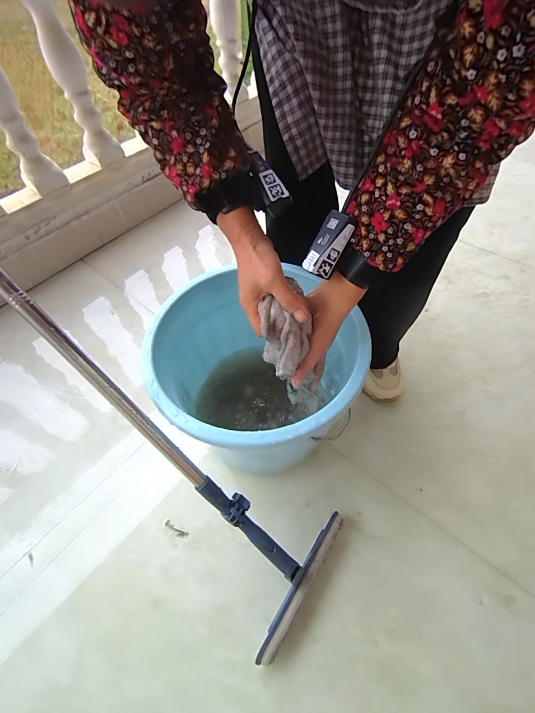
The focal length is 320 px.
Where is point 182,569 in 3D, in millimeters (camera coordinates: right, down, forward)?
(-146, 369, 557)

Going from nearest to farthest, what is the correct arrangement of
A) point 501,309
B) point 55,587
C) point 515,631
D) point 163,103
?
point 163,103
point 515,631
point 55,587
point 501,309

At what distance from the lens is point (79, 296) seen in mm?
1186

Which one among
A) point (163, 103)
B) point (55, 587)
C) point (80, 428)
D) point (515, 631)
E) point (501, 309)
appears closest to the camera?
point (163, 103)

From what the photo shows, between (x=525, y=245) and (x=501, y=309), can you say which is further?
(x=525, y=245)

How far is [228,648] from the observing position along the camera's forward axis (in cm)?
49.2

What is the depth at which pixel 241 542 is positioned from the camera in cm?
56.1

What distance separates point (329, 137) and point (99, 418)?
28.88 inches

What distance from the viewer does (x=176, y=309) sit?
511 millimetres

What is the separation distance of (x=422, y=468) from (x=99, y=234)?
112.7 centimetres

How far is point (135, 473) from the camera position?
66.3cm

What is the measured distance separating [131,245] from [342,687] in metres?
1.23

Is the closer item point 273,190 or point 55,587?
point 273,190

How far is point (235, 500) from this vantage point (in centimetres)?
45.2

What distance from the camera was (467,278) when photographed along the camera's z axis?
884 mm

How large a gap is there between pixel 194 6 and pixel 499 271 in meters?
0.98

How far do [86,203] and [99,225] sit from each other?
0.230 ft

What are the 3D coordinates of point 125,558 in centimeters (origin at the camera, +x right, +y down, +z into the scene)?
(-25.4, 36.1, 57.5)

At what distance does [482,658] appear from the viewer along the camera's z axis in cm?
45.8

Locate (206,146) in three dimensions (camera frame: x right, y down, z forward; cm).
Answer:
(-6.3, -21.8, 33.3)

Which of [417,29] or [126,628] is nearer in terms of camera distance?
[417,29]

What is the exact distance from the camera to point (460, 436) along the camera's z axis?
0.65 m

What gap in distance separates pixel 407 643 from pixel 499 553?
0.686ft
